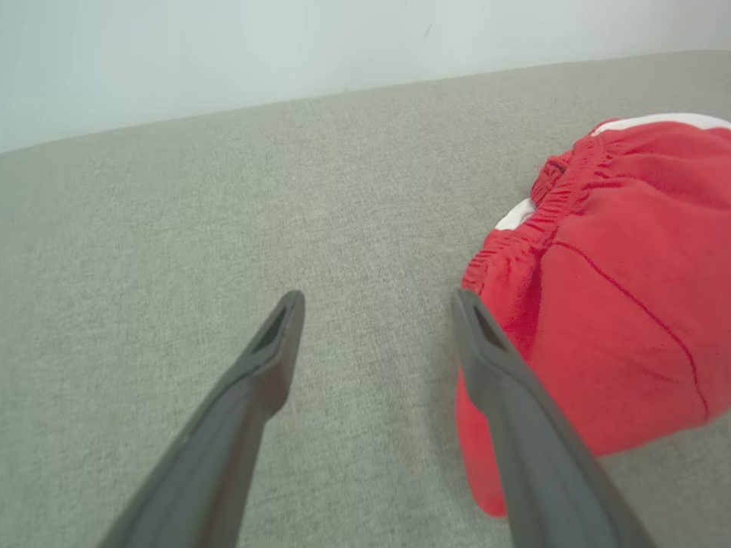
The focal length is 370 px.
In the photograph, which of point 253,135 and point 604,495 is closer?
point 604,495

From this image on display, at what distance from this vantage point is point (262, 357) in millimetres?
82

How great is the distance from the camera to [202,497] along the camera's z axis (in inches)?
2.24

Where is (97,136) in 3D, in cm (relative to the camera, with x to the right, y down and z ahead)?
(-24.5, -12.6, 33.8)

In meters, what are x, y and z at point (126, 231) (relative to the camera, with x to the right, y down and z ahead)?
(-0.159, -0.028, 0.245)

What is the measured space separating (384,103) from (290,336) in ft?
1.054

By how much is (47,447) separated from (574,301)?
245mm

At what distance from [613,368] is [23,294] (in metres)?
0.312

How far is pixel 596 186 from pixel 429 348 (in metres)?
0.119

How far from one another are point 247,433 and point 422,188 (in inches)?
8.66

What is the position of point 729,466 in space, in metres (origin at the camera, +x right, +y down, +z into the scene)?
(0.174, 0.092, 0.157)

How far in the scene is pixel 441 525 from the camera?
14.6cm

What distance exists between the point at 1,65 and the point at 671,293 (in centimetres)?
65.1

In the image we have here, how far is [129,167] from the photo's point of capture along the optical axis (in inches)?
11.71

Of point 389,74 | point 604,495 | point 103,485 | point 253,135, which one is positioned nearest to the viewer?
point 604,495

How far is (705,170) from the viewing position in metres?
0.159

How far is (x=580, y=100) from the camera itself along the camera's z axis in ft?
1.145

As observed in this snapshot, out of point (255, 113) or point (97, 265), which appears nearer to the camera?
point (97, 265)

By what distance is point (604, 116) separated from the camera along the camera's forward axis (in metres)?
0.328

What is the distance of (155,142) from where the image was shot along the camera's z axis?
0.322 m

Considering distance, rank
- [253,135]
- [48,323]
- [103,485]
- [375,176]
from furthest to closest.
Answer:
[253,135], [375,176], [48,323], [103,485]

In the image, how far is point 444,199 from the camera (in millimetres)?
252

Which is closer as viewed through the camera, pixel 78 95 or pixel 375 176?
pixel 375 176
